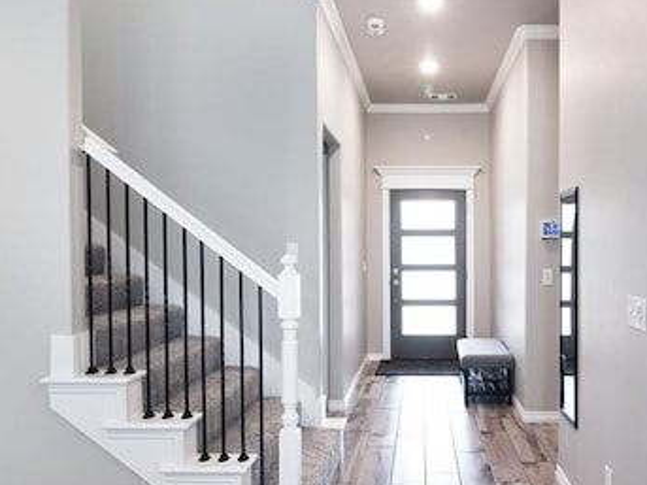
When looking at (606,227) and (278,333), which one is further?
(278,333)

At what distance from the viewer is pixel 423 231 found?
7.34 m

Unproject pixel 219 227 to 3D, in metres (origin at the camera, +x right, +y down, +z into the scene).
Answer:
(-0.65, -0.09, 4.21)

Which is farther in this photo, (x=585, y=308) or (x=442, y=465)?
(x=442, y=465)

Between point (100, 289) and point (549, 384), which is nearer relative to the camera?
point (100, 289)

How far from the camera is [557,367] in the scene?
4.58 meters

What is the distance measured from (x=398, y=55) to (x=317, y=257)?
2289mm

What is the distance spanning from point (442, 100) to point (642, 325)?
5.32 meters

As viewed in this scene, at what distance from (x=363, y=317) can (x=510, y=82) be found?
299cm

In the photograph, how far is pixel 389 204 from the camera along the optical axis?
738 cm

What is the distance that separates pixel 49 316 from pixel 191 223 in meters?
0.72

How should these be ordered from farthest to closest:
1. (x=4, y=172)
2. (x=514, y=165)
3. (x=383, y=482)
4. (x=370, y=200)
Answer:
(x=370, y=200)
(x=514, y=165)
(x=383, y=482)
(x=4, y=172)

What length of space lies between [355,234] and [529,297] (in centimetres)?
204

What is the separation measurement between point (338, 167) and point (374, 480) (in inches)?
103

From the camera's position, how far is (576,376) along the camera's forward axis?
9.83 ft

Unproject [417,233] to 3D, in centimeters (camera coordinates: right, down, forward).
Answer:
(115, -11, 735)

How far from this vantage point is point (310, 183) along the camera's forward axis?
13.5 feet

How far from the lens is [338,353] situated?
4.93m

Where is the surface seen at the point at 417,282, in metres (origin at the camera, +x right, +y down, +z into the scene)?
(1.15, 0.48, 7.37)

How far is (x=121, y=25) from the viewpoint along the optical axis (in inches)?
173

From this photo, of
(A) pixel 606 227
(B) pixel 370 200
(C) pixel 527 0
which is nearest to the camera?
(A) pixel 606 227

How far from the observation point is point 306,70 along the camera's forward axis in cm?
416

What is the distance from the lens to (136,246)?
439cm
